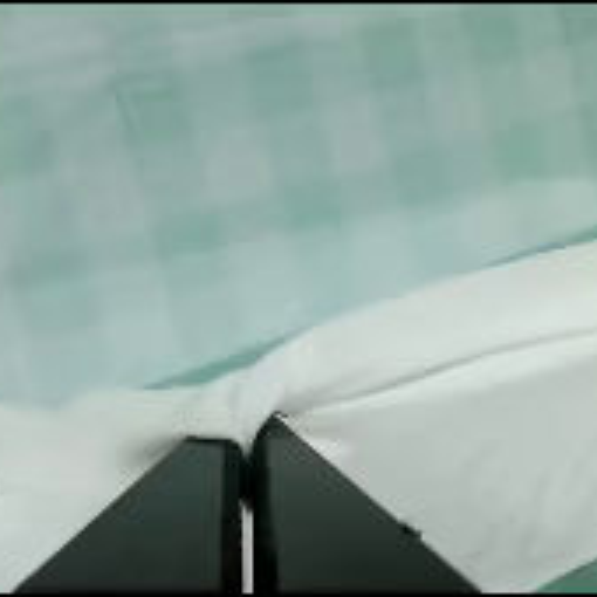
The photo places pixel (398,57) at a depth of 51.5 cm.
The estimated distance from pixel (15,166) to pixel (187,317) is 11.7 cm.
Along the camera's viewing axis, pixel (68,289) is 42.4 cm out.
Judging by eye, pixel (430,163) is 52.3 cm from the camera.
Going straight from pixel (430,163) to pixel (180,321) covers 18.7 cm.
